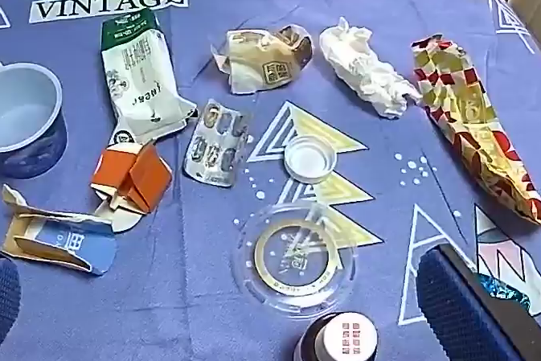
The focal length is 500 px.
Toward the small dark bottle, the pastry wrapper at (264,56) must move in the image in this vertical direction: down.
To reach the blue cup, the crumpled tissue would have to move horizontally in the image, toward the left.
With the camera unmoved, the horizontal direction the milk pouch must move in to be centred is right.
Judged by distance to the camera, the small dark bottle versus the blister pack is closer.
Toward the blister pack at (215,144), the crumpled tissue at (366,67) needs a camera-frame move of 12.8 cm left, 6.3 cm down and 0.9 cm back.
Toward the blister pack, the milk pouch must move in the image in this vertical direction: down.
